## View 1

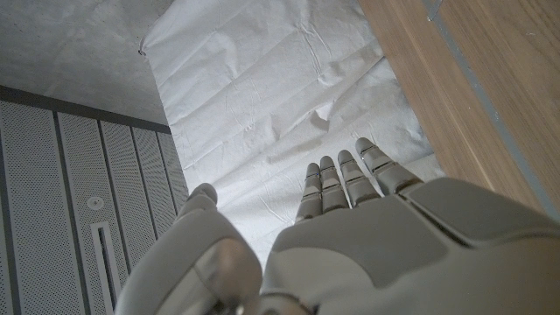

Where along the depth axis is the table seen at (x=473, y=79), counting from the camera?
approx. 0.291 metres
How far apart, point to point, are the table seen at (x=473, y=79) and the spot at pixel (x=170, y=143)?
approx. 1.899 metres
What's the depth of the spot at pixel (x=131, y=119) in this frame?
approx. 1.480 metres
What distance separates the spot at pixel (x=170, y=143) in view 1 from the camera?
approx. 1.710 metres
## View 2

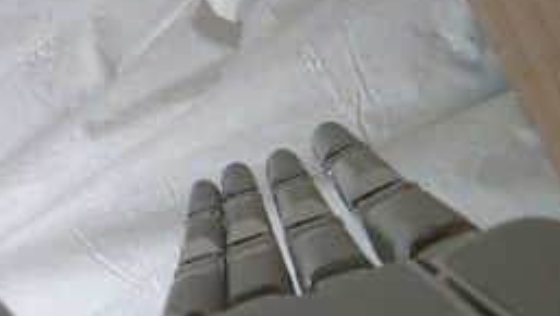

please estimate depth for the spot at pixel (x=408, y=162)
approx. 0.630 metres
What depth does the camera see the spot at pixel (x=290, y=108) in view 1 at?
approx. 0.700 metres
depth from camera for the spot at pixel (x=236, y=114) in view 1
approx. 0.765 metres
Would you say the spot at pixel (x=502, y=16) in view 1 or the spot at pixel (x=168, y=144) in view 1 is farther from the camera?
the spot at pixel (x=168, y=144) in view 1
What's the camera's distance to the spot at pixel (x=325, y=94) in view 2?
approx. 0.657 metres
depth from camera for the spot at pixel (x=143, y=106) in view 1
approx. 1.420 metres
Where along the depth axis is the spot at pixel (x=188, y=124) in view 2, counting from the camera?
approx. 0.643 metres
